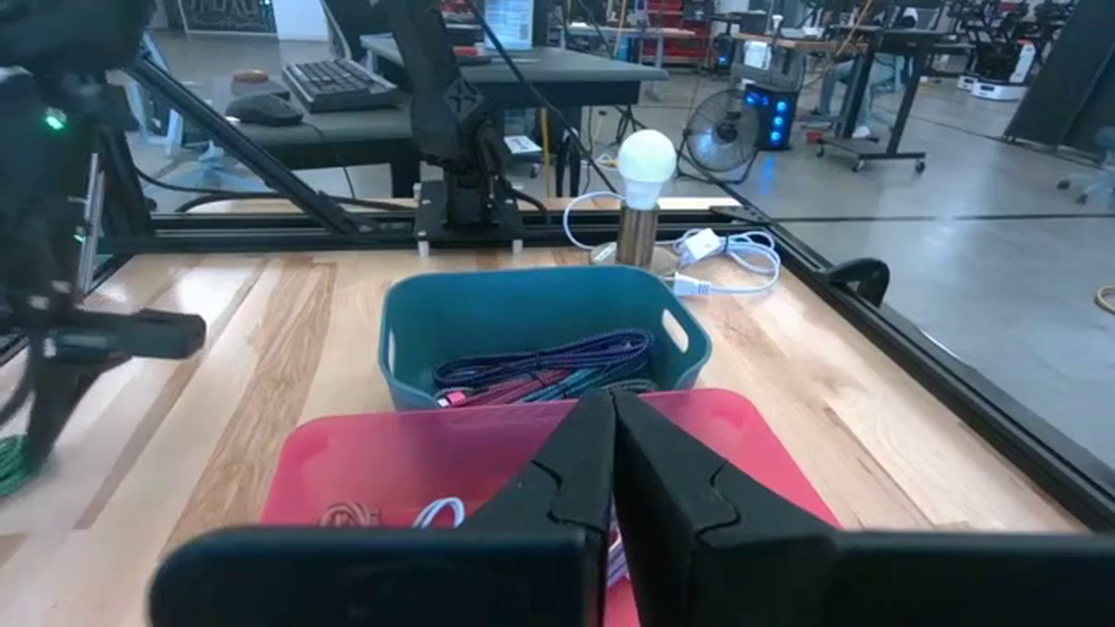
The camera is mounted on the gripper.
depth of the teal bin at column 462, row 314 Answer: 17 in
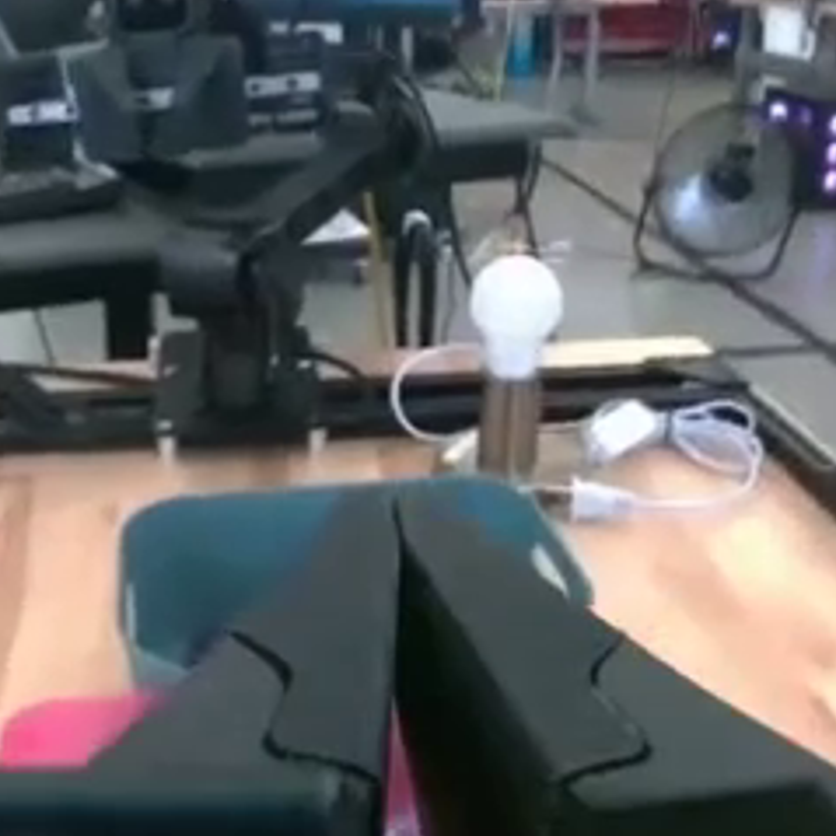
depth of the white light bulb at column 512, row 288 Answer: 27 in
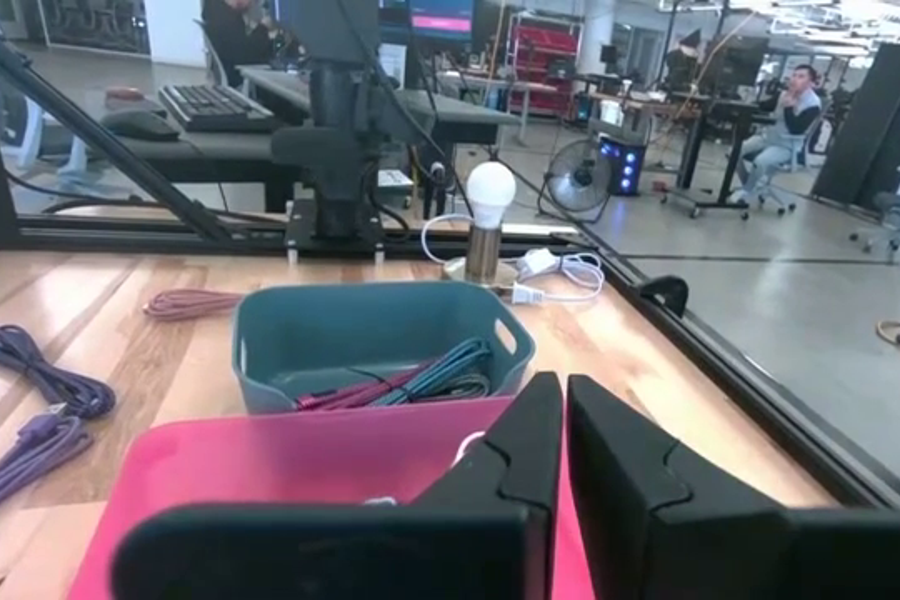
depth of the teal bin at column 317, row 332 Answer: 18 in
